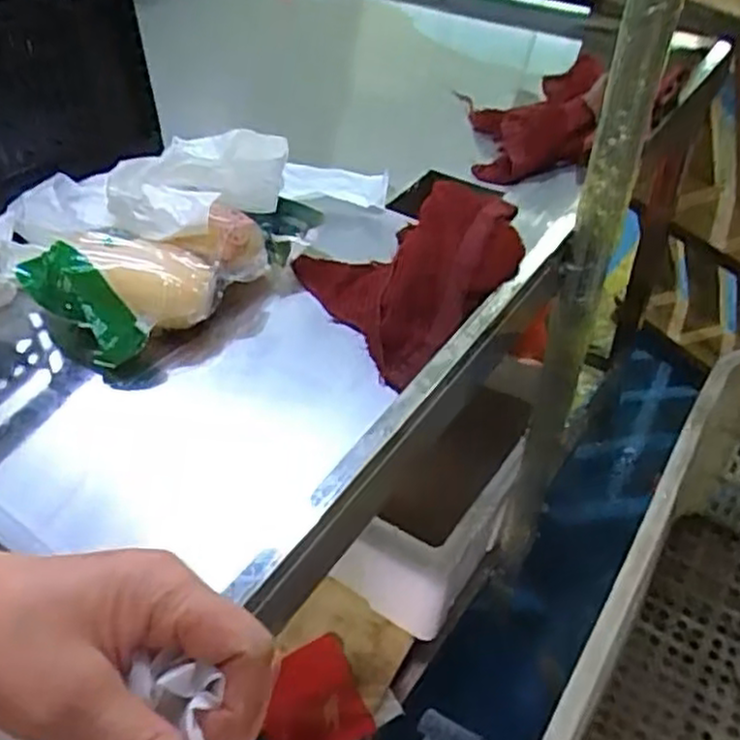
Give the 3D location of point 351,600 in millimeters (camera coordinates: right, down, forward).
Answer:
(-27, 331, 1056)

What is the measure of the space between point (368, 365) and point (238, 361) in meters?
0.12

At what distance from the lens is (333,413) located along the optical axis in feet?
2.09

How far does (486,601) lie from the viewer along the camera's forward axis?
127.1 cm

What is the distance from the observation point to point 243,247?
683mm

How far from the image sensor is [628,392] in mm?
1638

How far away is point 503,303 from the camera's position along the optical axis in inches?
25.67

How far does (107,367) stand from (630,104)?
50.0 centimetres

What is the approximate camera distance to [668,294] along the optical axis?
5.384 ft

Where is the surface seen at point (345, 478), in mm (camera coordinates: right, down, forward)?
(-18, 79, 529)

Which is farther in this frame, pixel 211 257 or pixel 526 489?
pixel 526 489

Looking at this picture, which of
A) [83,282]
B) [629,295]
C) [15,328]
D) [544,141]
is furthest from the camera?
[629,295]

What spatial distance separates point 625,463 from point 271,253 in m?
1.05

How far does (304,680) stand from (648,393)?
102.3 centimetres

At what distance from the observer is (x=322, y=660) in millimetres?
1006

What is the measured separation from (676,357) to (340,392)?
1235mm

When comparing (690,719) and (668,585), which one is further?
(668,585)

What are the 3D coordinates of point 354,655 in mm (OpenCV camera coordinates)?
(-22, 398, 1022)

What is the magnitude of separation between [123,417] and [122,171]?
24.5 cm

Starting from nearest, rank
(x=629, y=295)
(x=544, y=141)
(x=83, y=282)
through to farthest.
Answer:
(x=83, y=282) → (x=544, y=141) → (x=629, y=295)

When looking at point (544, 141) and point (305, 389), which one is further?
point (544, 141)

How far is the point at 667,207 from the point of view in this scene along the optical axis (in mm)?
1248

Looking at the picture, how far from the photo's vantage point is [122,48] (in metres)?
0.77
